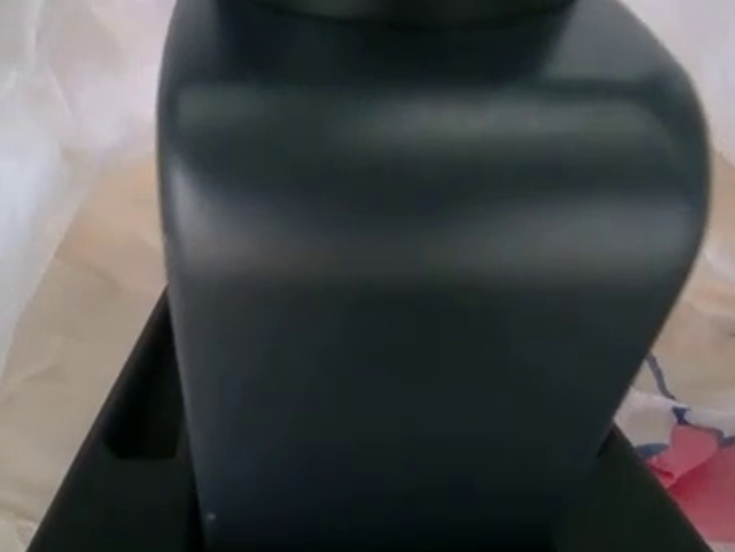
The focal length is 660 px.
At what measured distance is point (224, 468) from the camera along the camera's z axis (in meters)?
0.061

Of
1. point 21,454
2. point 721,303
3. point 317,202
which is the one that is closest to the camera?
point 317,202

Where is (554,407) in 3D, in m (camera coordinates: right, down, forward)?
(0.016, 0.011, 0.059)

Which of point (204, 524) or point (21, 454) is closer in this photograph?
point (204, 524)

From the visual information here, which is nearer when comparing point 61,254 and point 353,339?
point 353,339

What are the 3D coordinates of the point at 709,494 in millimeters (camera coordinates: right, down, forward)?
(68, 44, 142)

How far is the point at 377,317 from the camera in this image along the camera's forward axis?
2.05 inches

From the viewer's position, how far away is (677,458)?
0.148 meters

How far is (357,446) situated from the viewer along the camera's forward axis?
0.059 m

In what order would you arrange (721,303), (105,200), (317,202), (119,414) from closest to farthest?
(317,202) < (119,414) < (105,200) < (721,303)

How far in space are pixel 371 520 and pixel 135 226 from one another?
0.103 metres

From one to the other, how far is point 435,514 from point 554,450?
0.013 metres

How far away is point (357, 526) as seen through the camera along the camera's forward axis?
67mm

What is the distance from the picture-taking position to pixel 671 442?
0.151 meters

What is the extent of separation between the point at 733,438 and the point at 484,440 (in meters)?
0.115

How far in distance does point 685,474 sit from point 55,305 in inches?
5.30

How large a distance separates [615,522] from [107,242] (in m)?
0.112

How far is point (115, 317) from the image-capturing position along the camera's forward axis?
0.451 feet

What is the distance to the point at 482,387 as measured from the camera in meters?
0.057

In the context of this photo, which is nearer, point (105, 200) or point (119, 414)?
point (119, 414)

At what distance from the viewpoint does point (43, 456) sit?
0.383 ft

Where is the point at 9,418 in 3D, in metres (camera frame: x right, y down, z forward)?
(-0.067, 0.026, 0.116)

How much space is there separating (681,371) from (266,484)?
129mm
